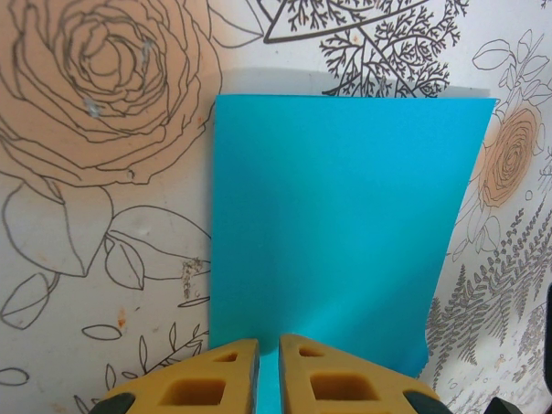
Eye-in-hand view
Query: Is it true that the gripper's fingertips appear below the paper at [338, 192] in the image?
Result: Yes.
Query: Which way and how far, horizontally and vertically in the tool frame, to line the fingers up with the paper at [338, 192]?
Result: The gripper should go 1.7 centimetres right and 3.9 centimetres up.
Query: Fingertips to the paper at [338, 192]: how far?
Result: It measures 4.5 centimetres.
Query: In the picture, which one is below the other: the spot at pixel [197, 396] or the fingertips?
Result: In the picture, the spot at pixel [197, 396] is below the fingertips.
